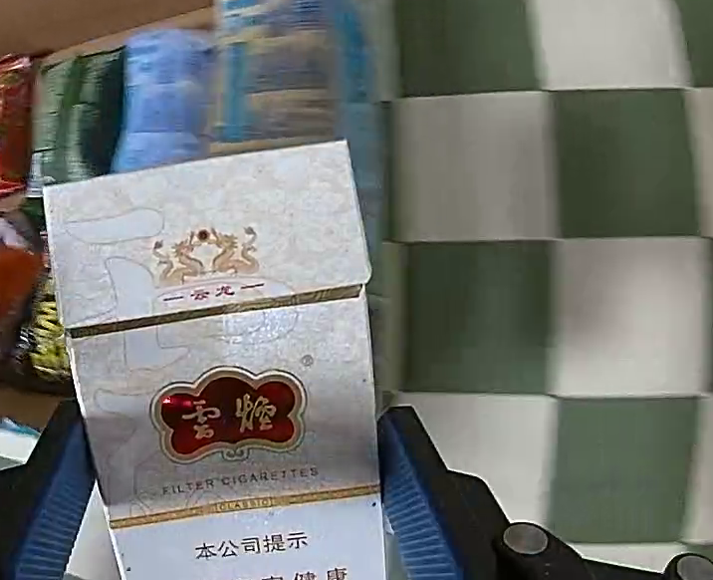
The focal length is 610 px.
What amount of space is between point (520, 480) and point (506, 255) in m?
0.112

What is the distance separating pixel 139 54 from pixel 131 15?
0.191 feet

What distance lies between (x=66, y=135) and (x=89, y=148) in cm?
1.7

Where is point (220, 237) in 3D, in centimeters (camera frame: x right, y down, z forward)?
(-2.6, -1.0, 11.8)

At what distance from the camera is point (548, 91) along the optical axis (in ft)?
0.976

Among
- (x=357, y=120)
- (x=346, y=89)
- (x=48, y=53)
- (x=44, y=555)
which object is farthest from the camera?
(x=48, y=53)

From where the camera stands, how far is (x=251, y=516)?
0.415 ft

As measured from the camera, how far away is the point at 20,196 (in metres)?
0.372

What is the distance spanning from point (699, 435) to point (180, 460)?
261mm

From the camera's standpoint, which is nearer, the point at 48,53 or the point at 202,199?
the point at 202,199

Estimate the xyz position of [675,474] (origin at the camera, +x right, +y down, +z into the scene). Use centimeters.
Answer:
(16.5, 9.2, 27.2)

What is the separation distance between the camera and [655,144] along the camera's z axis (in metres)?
0.282

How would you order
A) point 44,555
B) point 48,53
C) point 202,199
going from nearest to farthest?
point 44,555 < point 202,199 < point 48,53

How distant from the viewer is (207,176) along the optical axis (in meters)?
0.117

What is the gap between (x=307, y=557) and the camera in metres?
0.131

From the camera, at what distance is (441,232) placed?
12.21 inches

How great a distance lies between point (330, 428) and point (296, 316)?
2.5 centimetres

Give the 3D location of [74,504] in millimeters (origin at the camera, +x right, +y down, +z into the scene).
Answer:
(-50, 41, 100)

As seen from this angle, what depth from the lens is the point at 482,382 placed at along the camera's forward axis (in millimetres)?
301

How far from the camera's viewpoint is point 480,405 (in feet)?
0.988

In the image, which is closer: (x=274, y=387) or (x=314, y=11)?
(x=274, y=387)

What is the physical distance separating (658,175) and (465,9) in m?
0.135

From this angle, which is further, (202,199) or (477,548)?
(202,199)
